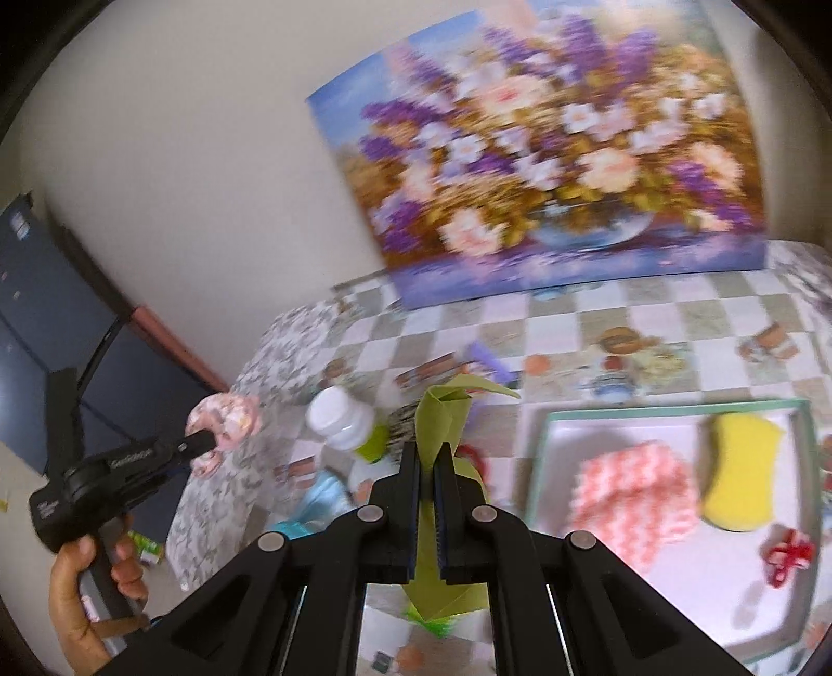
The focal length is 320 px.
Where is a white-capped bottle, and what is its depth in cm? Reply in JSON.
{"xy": [343, 424], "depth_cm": 30.6}
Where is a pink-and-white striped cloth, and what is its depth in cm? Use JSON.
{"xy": [635, 494], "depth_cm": 17.3}
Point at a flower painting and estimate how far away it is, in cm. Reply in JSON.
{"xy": [546, 156], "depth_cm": 29.7}
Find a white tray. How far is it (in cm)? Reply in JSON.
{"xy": [572, 432], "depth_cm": 27.6}
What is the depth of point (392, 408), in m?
0.411
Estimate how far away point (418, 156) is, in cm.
35.3
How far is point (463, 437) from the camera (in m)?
0.338
